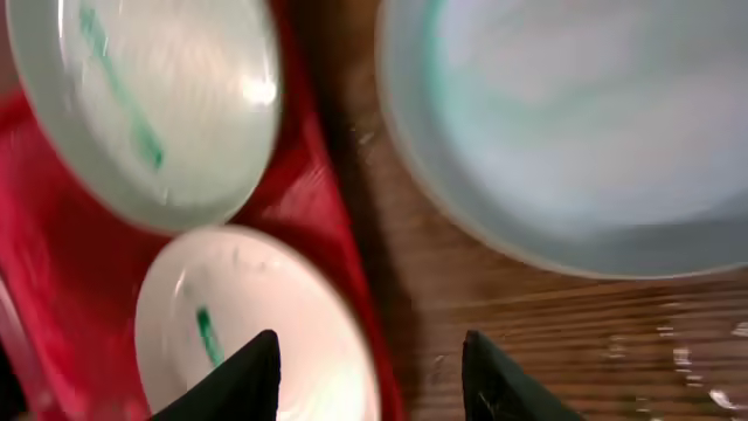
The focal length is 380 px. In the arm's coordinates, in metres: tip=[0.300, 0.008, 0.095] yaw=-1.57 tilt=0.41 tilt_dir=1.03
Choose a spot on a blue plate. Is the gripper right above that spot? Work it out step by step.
Blue plate: at (574, 117)
Where the gripper would land: (445, 235)
Gap right in the image ≈ 0.051 m
Gap up in the image ≈ 0.058 m
Image right, in the arm's axes = (cos(yaw), sin(yaw)) = (cos(-1.57), sin(-1.57)) = (0.001, -1.000)
Image up, in the arm's axes = (-sin(yaw), cos(yaw)) = (1.000, 0.001)
Move = gap right × image right + gap up × image up = 0.051 × (0.001, -1.000) + 0.058 × (1.000, 0.001) = (0.058, -0.051) m
Goal = tip + move = (0.300, 0.008) + (0.058, -0.051) = (0.358, -0.043) m
Distance to move = √(0.058² + (-0.051)²) = 0.077 m
Lined up (within 0.02 m)? 0.077 ≥ 0.02, so no
